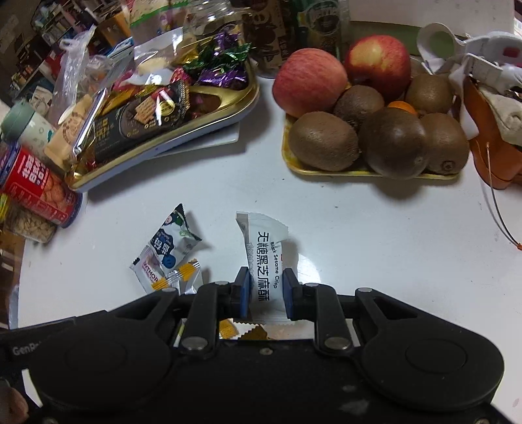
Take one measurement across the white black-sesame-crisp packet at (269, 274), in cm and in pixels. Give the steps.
Physical span ~ 6.6 cm
Edges: (260, 213), (276, 322)
Apparent span = sqrt((276 - 260)**2 + (322 - 213)**2) = 110 px
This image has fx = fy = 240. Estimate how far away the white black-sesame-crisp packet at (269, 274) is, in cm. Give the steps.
Depth = focal length * physical span / apparent span = 240 * 6.6 / 110 = 14.4 cm
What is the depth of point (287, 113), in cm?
24.9
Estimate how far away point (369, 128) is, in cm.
17.1
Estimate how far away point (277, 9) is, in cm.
20.5
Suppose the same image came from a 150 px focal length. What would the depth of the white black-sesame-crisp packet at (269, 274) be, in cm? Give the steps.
Depth = focal length * physical span / apparent span = 150 * 6.6 / 110 = 9.0 cm
